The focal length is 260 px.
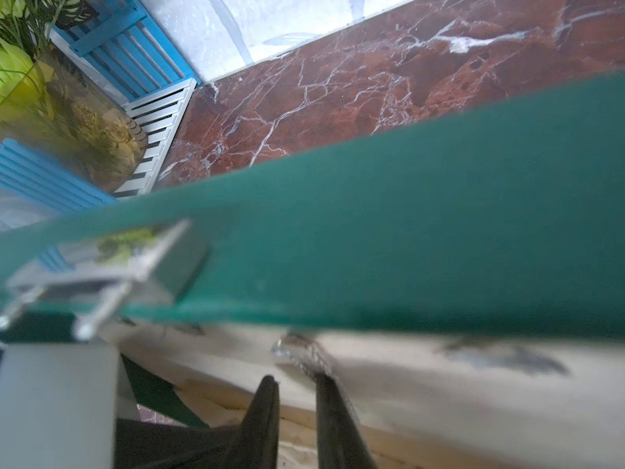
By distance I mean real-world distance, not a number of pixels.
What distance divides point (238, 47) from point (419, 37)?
0.315 metres

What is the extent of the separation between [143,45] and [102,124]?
173mm

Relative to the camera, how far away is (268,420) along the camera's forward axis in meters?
0.071

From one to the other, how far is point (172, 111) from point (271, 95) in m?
0.218

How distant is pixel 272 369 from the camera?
10.3cm

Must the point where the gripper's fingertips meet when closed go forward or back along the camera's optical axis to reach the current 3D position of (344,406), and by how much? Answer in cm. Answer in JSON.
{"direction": "back", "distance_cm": 1.7}

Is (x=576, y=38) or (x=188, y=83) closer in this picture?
(x=576, y=38)

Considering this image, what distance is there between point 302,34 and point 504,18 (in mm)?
283

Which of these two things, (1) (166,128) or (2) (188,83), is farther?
(2) (188,83)

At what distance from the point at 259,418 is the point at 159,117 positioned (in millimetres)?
569

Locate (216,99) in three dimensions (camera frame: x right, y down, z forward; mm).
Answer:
(-170, -220, 454)

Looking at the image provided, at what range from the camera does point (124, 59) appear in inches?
19.35

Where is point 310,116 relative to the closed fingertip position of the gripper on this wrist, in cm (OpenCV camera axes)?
(0.2, -19.4, 25.0)

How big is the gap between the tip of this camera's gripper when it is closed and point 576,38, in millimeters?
355

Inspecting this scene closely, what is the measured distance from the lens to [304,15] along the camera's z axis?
0.415m

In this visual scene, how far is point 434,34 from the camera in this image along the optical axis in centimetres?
31.5

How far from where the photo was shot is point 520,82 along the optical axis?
25.4 cm

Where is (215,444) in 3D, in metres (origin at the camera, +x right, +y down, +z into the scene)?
(-0.043, 0.087, 0.113)

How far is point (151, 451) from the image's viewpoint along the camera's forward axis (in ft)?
0.323

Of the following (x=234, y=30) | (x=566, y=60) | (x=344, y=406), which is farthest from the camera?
(x=234, y=30)

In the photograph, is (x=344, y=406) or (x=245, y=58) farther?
(x=245, y=58)

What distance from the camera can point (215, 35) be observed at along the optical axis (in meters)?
0.455

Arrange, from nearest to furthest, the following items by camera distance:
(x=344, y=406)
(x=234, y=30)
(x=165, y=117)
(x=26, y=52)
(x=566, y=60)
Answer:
(x=344, y=406)
(x=566, y=60)
(x=26, y=52)
(x=234, y=30)
(x=165, y=117)

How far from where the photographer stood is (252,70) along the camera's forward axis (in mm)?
443

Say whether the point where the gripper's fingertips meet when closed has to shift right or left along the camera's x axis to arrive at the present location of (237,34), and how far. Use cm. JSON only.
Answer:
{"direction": "left", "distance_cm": 12.6}

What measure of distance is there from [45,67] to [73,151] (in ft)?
0.356

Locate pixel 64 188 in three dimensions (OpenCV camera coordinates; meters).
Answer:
(-0.352, -0.061, 0.351)
